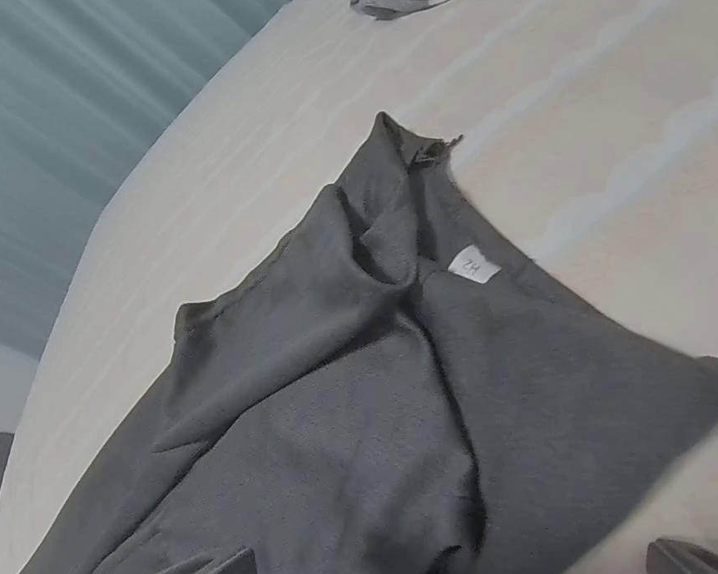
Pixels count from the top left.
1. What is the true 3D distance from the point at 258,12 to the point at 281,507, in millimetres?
About 1585 mm apart.
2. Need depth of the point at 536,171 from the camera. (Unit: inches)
Somewhere near 6.2 in.
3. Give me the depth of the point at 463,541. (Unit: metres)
The camera is 0.092 m from the point at 463,541.
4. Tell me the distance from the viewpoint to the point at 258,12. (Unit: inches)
Roughly 52.7 in.
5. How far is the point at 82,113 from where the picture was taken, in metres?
About 1.445 m.
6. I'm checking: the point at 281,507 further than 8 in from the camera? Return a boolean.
false
